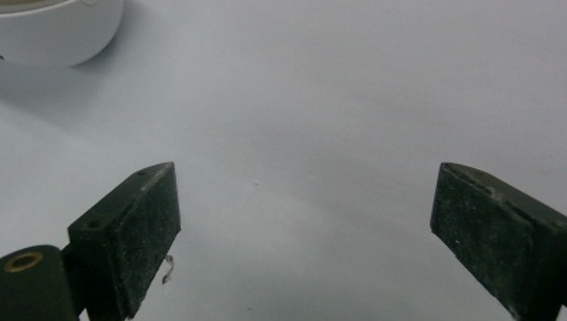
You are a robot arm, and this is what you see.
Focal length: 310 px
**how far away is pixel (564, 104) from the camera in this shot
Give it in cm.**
Estimated at 15 cm.

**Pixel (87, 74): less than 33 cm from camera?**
Yes.

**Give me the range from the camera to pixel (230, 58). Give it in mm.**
That's 175 mm.

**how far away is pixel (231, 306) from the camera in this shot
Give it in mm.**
It's 141 mm away.

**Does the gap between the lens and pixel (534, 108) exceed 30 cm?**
No.

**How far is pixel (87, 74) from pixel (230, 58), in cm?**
roughly 9 cm

